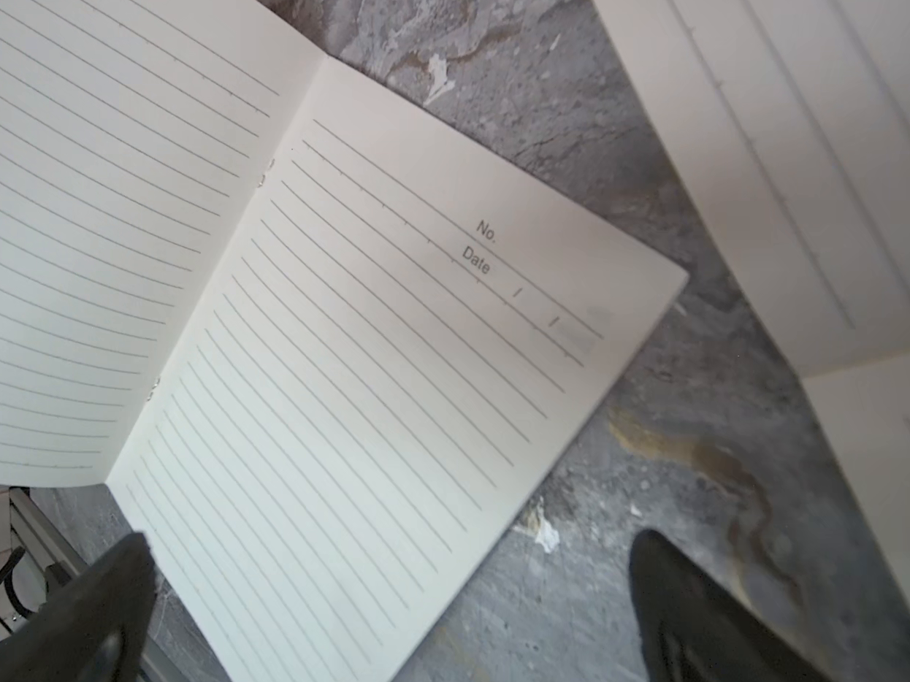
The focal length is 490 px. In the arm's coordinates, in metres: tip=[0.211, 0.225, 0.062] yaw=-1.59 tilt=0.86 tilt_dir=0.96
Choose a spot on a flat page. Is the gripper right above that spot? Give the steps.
Flat page: at (366, 343)
Where the gripper would land: (530, 483)
Error right in the picture ~ -0.060 m
Error up in the picture ~ 0.030 m
Picture right, in the arm's axes = (cos(yaw), sin(yaw)) = (cos(-1.59), sin(-1.59)) = (-0.019, -1.000)
Picture up, in the arm's axes = (-sin(yaw), cos(yaw)) = (1.000, -0.019)
Move = error right * picture right + error up * picture up = -0.060 * (-0.019, -1.000) + 0.030 * (1.000, -0.019) = (0.031, 0.059) m
New position = tip + move = (0.211, 0.225) + (0.031, 0.059) = (0.242, 0.284) m
Distance to move = sqrt(0.031**2 + 0.059**2) = 0.067 m
Lined up (within 0.02 m)? 0.067 >= 0.02, so no
